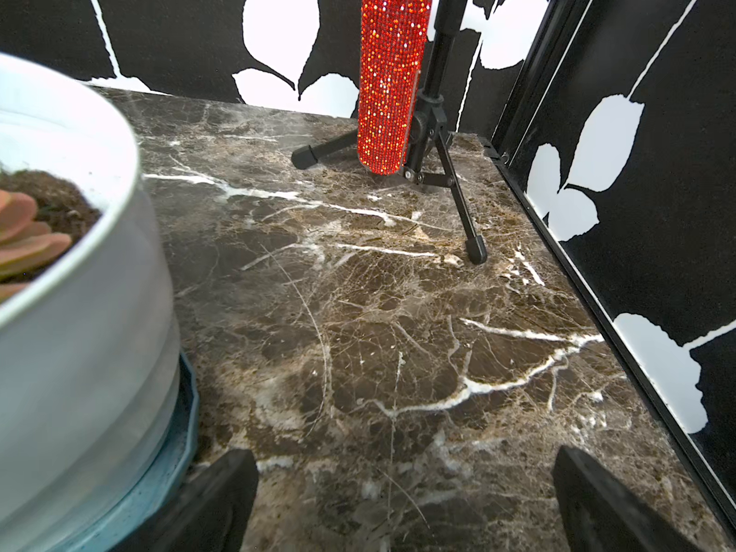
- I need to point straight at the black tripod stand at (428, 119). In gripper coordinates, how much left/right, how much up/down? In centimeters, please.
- Aligning the claw with the black tripod stand at (428, 119) in the tool frame takes 2.0 centimeters to the right and 8.7 centimeters up.
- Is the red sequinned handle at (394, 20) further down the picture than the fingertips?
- No.
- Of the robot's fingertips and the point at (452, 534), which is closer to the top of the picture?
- The robot's fingertips are nearer the top of the picture than the point at (452, 534).
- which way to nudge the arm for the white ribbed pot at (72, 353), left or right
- Looks like left.
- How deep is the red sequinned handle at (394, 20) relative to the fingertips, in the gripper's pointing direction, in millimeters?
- Estimated 143 millimeters.
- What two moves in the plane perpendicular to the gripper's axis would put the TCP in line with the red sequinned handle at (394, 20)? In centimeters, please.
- Move 0.5 centimeters to the left and 13.2 centimeters up.
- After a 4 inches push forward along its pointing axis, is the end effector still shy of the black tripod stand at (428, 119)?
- Yes
